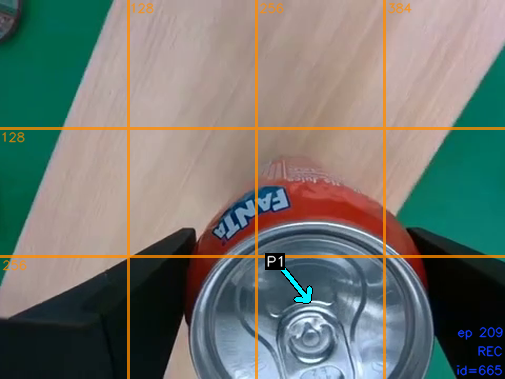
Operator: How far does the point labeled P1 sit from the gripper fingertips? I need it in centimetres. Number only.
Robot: 3.3
